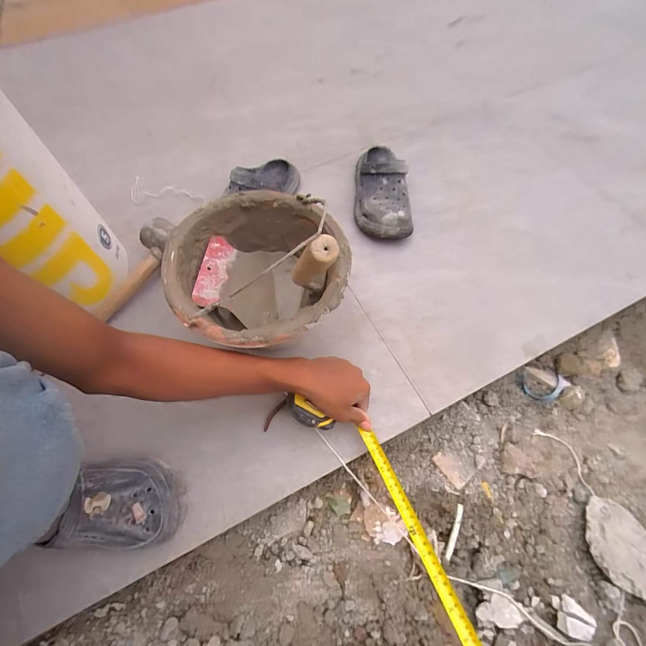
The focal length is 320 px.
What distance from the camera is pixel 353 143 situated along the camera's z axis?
2.477 ft

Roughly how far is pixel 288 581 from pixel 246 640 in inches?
3.08

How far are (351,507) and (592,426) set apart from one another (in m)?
0.411

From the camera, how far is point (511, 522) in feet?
1.533

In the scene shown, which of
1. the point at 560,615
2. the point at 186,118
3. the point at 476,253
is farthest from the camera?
the point at 186,118

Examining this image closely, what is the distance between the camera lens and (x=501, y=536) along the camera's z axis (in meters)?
0.460

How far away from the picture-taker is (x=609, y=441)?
0.515 metres

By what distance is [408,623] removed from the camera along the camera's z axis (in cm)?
41.7

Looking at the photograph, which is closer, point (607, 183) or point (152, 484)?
point (152, 484)

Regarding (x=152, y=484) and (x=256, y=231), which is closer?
(x=152, y=484)

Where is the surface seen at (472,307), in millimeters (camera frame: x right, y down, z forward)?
(266, -27, 572)

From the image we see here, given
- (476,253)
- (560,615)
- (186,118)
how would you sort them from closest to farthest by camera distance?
(560,615)
(476,253)
(186,118)

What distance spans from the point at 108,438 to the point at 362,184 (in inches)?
24.53

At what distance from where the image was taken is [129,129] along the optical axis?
2.701 ft

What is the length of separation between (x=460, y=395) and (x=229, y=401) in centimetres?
35.9

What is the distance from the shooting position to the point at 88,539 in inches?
15.23

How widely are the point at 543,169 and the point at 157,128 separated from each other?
3.041ft

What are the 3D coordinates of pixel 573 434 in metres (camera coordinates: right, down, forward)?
(0.401, 0.178, 0.517)

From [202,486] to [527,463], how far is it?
19.26 inches

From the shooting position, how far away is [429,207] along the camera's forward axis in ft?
2.186

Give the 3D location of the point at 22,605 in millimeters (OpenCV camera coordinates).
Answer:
(-366, 345, 393)

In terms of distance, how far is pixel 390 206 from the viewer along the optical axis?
603 mm

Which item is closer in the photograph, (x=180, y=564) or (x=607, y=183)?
(x=180, y=564)
